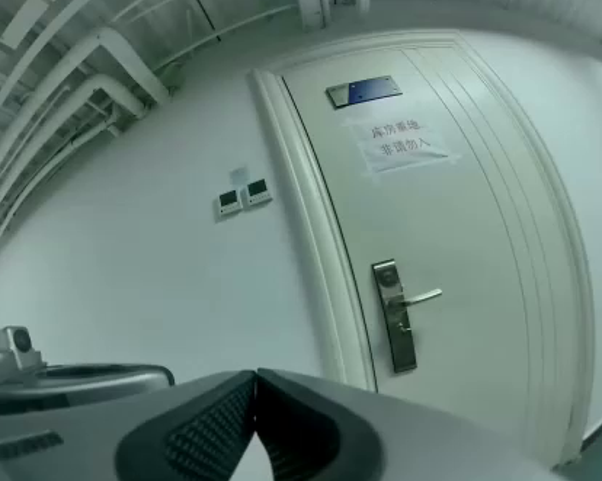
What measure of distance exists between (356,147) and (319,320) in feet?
1.90

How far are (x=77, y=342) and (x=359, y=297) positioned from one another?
1378 millimetres

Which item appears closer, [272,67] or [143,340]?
[143,340]

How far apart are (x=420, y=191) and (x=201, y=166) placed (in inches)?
31.27

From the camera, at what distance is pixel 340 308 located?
62.2 centimetres

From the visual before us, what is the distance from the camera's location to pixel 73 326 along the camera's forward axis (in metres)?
0.73

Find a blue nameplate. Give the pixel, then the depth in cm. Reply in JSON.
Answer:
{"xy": [362, 93], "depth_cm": 78.0}

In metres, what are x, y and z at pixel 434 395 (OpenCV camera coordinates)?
(0.429, 0.456, 0.546)

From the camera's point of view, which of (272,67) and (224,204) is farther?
(272,67)

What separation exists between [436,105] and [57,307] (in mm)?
2140

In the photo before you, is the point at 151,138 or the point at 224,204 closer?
the point at 224,204

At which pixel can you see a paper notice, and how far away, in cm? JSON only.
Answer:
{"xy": [402, 143], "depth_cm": 72.3}

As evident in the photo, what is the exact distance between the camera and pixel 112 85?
2.328 feet

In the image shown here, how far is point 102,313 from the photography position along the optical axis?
72.3cm

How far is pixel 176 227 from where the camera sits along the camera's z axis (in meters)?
0.76

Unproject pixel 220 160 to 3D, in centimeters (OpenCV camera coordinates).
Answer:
(-30.3, -31.7, 79.4)

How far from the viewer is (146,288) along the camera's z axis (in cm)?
72.1

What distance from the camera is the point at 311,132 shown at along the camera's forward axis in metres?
0.77

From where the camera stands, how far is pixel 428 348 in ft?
1.91
